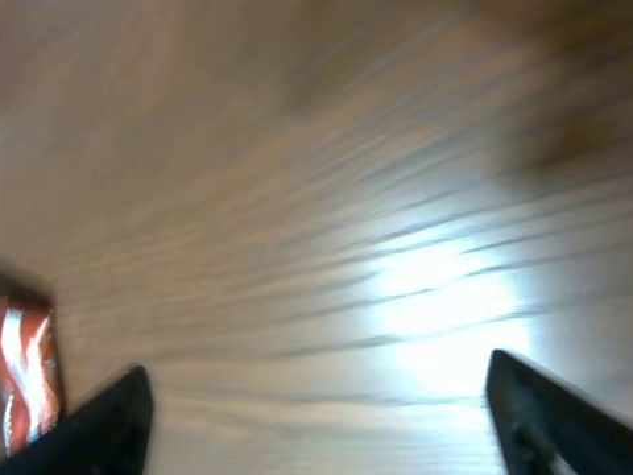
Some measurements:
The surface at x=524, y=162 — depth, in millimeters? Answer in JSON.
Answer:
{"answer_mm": 116}
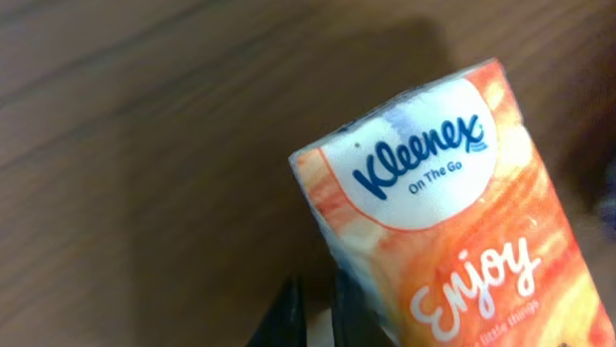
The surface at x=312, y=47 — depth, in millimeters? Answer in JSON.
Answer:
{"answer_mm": 99}
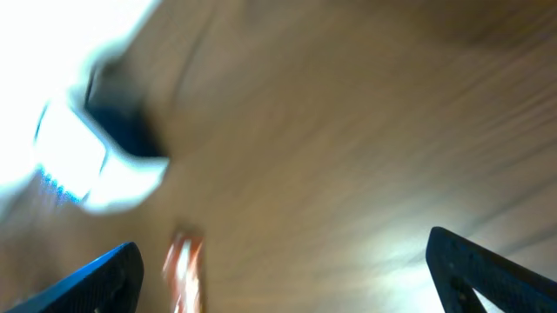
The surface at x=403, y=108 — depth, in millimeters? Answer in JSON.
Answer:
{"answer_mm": 198}
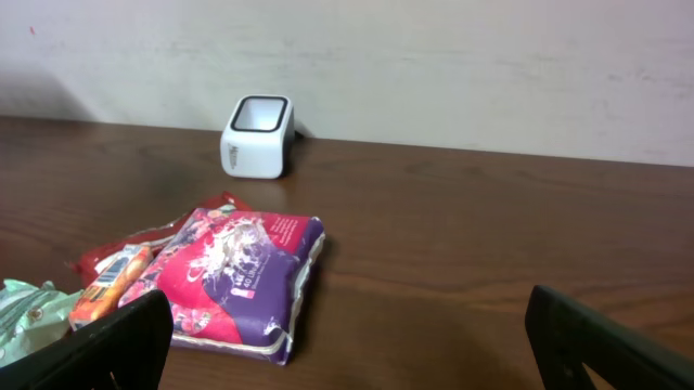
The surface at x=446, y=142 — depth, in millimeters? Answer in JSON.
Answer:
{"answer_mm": 586}
